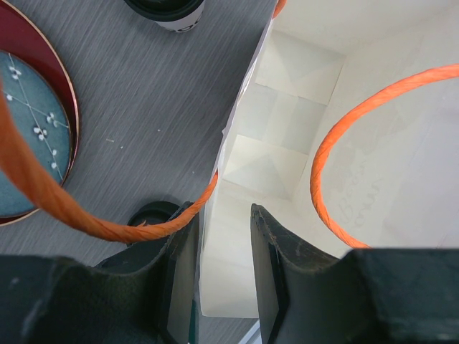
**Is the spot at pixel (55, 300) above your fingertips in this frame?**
No.

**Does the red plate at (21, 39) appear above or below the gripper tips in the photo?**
The red plate at (21, 39) appears above the gripper tips in the photo.

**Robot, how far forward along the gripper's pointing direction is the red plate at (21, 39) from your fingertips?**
Looking down the gripper's axis, the fingertips are behind the red plate at (21, 39) by 25.9 centimetres.

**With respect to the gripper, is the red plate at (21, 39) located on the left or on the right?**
The side of the gripper that the red plate at (21, 39) is on is the left.

